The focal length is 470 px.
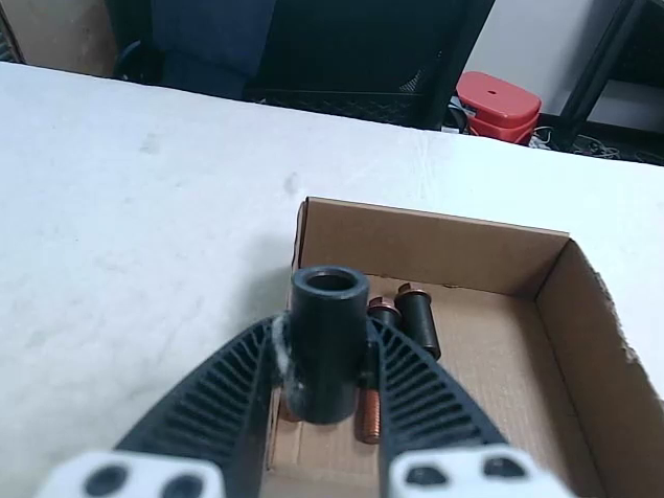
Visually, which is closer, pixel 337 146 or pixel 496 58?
pixel 337 146

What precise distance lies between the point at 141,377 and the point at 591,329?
226 millimetres

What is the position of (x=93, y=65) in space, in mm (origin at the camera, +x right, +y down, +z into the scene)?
(-690, -532, 1388)

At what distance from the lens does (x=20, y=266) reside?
0.263m

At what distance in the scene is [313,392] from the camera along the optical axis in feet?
0.400

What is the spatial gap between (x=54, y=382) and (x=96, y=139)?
215mm

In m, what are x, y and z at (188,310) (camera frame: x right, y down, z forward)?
(-0.077, 0.033, 0.255)

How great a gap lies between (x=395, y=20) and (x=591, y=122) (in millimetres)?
2014

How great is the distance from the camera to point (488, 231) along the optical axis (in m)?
0.269

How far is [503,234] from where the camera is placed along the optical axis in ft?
0.886

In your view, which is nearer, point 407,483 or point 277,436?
point 407,483

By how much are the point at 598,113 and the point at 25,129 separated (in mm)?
2392

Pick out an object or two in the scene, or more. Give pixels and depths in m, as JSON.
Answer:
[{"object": "cardboard box", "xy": [437, 245], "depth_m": 0.276}, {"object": "upright black sleeve", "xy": [329, 345], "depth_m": 0.117}]

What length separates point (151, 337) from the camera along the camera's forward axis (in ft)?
0.785

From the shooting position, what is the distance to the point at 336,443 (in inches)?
8.29

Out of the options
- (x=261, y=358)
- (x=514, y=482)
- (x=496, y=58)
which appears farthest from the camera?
(x=496, y=58)

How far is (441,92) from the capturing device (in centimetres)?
68.0

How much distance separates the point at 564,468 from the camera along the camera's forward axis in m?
0.219
